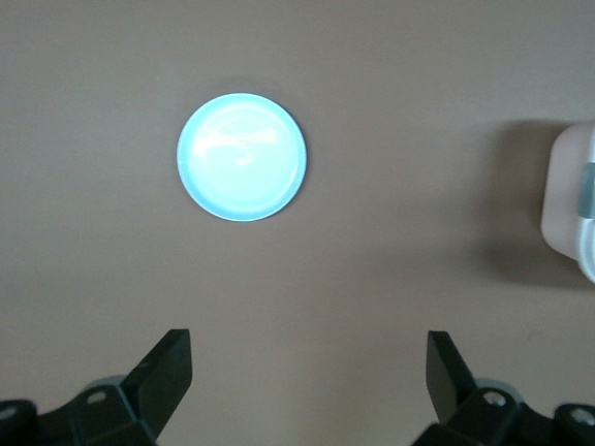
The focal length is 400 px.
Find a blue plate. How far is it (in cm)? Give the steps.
Pixel: (242, 159)
Edges: (177, 156), (306, 156)
Apparent size = 306 - 177 = 129 px
Actual size ≈ 18.9 cm
Distance from the camera = focal length × actual size / apparent size = 400 × 18.9 / 129 = 58.6 cm
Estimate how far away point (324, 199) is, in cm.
61.0
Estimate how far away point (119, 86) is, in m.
0.588
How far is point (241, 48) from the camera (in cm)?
58.6
